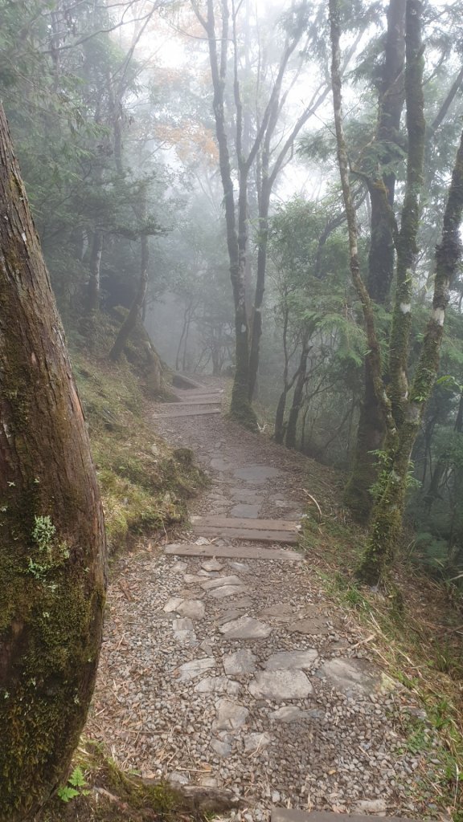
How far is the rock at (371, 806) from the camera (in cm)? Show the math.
Edges: (356, 806), (386, 807)
Actual size ≈ 13.8 cm
Apparent size = √((386 - 356)² + (807 - 806)²) = 30 px
Focal length ≈ 440 px
Distance from the camera = focal length × actual size / apparent size = 440 × 13.8 / 30 = 202.4 cm
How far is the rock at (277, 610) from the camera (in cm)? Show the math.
Edges: (261, 612), (293, 608)
Actual size ≈ 25.7 cm
Apparent size = √((293 - 261)² + (612 - 608)²) = 32 px
Distance from the camera = focal length × actual size / apparent size = 440 × 25.7 / 32 = 353.4 cm
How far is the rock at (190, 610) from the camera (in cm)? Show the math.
Edges: (177, 610), (205, 610)
Actual size ≈ 22.3 cm
Apparent size = 205 - 177 = 28 px
Distance from the camera = focal length × actual size / apparent size = 440 × 22.3 / 28 = 350.4 cm
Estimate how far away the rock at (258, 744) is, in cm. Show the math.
Edges: (243, 742), (270, 742)
Actual size ≈ 13.9 cm
Apparent size = 270 - 243 = 27 px
Distance from the camera = focal length × actual size / apparent size = 440 × 13.9 / 27 = 226.5 cm
